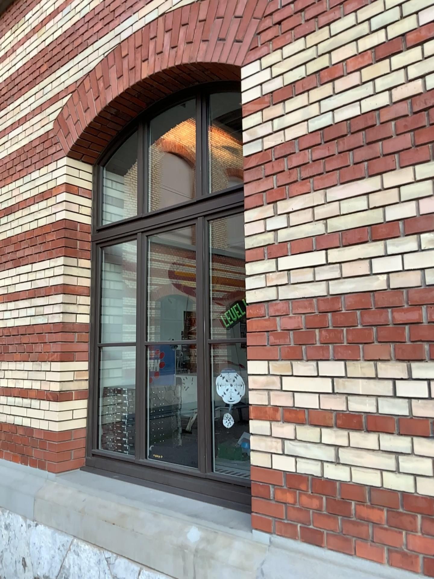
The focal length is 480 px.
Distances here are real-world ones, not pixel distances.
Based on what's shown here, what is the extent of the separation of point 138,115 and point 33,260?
1.44m

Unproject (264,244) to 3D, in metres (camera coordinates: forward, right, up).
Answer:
(2.36, 0.24, 0.19)

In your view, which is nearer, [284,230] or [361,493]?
[361,493]

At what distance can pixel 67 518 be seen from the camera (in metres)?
3.06

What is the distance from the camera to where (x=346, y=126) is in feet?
6.98

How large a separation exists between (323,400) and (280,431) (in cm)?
27

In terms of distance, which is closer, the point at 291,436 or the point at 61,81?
the point at 291,436

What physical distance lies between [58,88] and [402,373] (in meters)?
3.41

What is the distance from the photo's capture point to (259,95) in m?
2.47

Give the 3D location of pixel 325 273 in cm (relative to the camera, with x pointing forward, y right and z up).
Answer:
(213, 49, 4)

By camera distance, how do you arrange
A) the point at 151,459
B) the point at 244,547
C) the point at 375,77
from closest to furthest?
the point at 375,77
the point at 244,547
the point at 151,459

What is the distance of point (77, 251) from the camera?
366cm

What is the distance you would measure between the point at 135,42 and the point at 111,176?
1131mm

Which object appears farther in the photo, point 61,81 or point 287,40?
point 61,81

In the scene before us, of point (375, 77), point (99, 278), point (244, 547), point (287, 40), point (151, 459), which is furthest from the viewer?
point (99, 278)

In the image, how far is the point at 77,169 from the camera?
3730 mm

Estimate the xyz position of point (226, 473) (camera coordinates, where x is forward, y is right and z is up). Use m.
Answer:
(2.83, 0.06, -1.12)

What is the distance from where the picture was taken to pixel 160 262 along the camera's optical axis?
4922mm

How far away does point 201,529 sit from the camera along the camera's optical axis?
2.40 m

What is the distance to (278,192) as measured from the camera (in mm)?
2336

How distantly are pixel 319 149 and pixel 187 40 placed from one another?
127 centimetres

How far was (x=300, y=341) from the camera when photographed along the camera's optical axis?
2.18 m

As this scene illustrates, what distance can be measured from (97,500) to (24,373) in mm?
1270
